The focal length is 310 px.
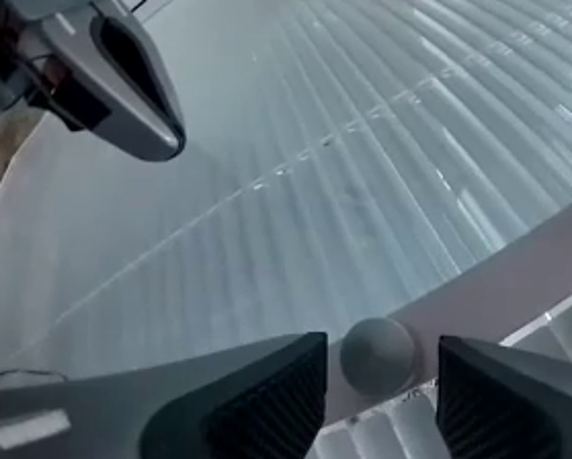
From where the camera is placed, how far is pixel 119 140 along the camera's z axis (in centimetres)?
18.0

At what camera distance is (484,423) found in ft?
0.199

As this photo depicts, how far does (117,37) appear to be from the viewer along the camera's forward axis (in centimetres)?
18.2

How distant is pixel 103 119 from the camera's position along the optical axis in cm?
16.6

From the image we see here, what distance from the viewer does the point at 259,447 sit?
0.076 metres

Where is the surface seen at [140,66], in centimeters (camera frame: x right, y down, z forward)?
(-10.2, -10.3, 19.2)

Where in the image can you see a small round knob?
(384,355)

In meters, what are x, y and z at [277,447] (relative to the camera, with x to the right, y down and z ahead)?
(-0.006, 0.063, 0.083)

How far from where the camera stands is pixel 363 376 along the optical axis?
0.366 ft

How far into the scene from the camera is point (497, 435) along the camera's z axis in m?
0.055

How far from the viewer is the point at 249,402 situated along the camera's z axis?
71mm
